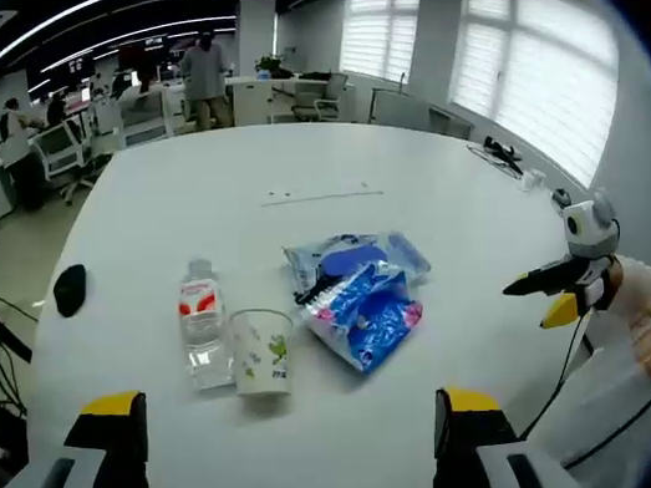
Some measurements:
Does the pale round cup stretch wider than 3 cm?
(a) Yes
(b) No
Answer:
(a) Yes
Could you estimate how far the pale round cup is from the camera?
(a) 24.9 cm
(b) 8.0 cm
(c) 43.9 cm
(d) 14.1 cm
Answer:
(a) 24.9 cm
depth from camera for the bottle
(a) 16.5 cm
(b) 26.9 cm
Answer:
(b) 26.9 cm
